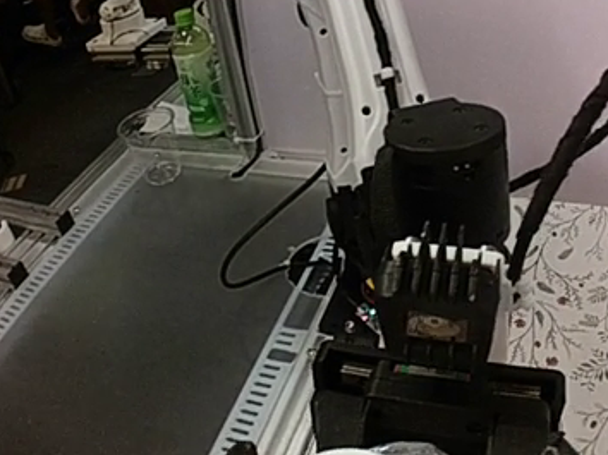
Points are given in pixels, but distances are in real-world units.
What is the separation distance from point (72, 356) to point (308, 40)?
0.489 m

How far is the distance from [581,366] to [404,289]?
0.436m

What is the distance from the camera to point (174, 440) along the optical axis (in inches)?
20.82

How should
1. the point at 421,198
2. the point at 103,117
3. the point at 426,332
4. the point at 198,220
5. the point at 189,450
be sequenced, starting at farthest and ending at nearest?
the point at 103,117 → the point at 198,220 → the point at 189,450 → the point at 421,198 → the point at 426,332

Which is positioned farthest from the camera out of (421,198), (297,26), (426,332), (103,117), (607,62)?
(103,117)

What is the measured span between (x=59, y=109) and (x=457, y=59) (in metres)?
2.905

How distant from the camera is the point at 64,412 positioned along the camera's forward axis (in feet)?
1.873

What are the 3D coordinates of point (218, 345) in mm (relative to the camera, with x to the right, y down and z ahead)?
(-91, 126, 612)

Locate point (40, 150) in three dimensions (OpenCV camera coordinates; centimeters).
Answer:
(-134.0, -35.7, 274.6)

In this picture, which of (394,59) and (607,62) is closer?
(394,59)

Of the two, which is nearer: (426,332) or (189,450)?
(426,332)

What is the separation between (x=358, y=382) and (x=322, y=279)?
437 millimetres

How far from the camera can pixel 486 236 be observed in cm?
25.3

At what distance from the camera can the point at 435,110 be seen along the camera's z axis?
0.275 meters

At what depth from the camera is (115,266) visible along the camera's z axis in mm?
735

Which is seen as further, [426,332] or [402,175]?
[402,175]

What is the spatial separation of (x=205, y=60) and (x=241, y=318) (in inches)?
16.70

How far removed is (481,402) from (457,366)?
0.018 metres

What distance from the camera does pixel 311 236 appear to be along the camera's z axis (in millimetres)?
719

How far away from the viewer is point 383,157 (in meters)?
0.261

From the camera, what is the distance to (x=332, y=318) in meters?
0.613

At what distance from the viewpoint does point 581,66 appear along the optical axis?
0.618 m

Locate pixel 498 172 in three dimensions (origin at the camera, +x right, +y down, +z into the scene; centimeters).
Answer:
(8.5, -2.3, 24.5)
